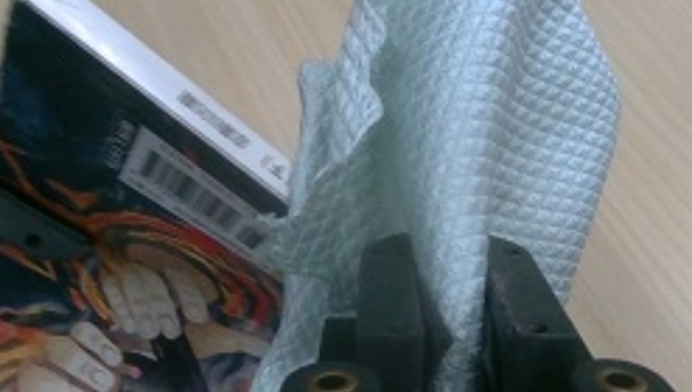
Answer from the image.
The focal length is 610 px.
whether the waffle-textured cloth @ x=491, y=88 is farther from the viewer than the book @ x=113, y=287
no
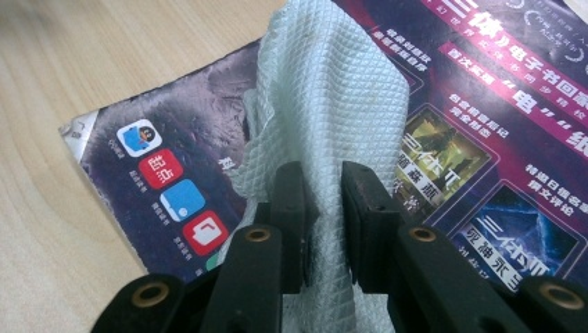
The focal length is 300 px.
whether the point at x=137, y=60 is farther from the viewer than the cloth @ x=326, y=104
yes
